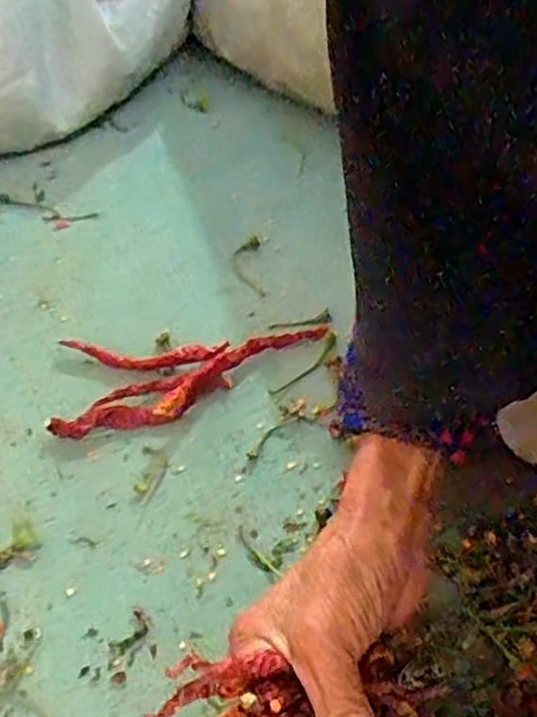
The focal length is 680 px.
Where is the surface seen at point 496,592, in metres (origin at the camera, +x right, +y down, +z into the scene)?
(0.124, 0.127, 0.357)

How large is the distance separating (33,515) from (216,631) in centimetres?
14.0

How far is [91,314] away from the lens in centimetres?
53.1

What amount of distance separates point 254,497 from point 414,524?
15.5 cm

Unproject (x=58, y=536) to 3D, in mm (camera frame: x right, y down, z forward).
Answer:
(-128, 108, 408)

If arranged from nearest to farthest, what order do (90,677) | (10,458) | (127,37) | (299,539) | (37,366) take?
(90,677)
(299,539)
(10,458)
(37,366)
(127,37)

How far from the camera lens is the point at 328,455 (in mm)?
430

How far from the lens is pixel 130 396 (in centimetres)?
46.9

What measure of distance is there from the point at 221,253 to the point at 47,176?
0.661 feet

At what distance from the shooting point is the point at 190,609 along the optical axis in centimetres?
37.4

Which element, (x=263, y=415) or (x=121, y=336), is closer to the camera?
(x=263, y=415)

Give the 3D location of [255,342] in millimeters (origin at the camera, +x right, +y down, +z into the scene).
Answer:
(-9, -10, 489)

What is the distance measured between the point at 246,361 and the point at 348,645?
261 mm

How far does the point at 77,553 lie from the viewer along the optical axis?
0.400 metres

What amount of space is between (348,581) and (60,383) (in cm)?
30.2

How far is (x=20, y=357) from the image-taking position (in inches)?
20.10

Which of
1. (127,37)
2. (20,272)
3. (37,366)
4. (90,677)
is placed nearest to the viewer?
(90,677)

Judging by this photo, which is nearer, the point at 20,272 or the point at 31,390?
the point at 31,390

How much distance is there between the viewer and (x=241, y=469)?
0.432 m

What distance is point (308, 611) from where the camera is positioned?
0.849 feet

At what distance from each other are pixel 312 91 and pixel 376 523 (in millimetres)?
546

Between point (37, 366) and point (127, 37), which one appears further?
point (127, 37)

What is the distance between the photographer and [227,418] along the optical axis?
45.8cm
